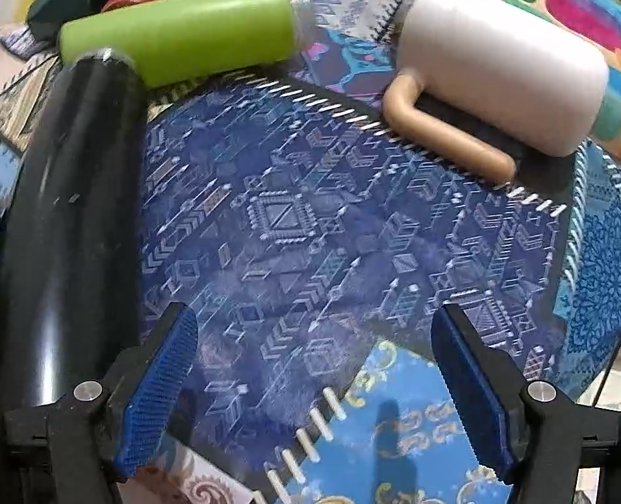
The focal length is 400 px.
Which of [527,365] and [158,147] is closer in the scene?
[527,365]

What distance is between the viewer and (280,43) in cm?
25.0

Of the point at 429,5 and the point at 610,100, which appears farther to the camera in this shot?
the point at 610,100

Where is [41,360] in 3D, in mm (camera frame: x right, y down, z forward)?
(-78, 34, 96)

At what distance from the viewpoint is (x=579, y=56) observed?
17.5 centimetres

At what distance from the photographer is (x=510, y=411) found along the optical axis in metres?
0.069

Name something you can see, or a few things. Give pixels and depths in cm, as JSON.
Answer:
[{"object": "white mug", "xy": [504, 65], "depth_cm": 19.4}, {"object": "black flask", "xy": [64, 209], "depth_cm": 12.4}]

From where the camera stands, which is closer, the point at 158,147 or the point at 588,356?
the point at 158,147

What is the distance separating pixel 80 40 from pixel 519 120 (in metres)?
0.280

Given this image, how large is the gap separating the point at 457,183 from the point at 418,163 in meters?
0.026

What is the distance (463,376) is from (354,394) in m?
0.073

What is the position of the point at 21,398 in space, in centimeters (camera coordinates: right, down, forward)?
(-8.3, 4.5, 8.8)

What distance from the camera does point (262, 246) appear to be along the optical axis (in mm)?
189

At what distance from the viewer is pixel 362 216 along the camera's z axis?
203mm

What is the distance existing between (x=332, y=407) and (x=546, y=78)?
20.5cm

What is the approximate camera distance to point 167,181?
20.8 cm

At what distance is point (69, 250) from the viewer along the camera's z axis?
0.388 feet

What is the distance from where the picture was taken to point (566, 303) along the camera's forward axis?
177mm
